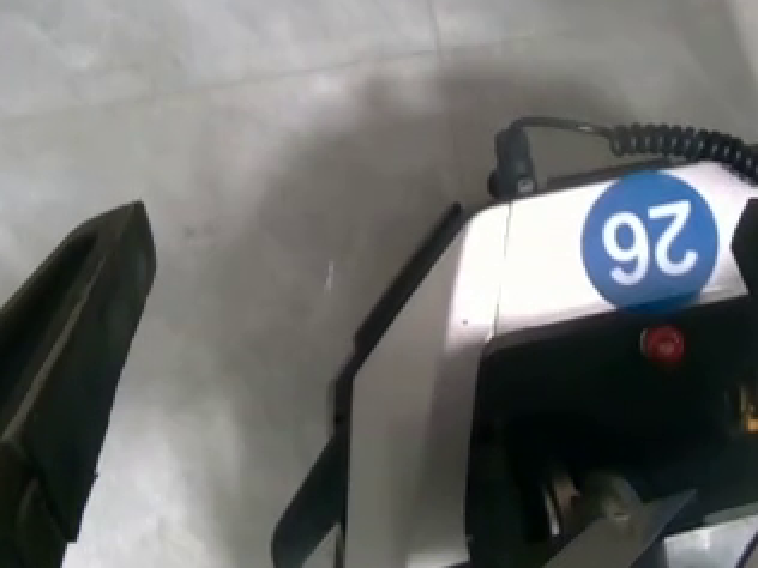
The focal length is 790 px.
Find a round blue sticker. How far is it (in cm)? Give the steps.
Location: (651, 228)
Endpoints: (650, 173), (650, 307)
Size in the image = 307 − 173 = 134 px
Actual size ≈ 9.1 cm
Distance = focal length × actual size / size in the image = 790 × 9.1 / 134 = 53.6 cm
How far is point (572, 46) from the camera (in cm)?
75.6
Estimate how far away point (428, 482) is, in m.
0.538
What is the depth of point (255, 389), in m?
0.754
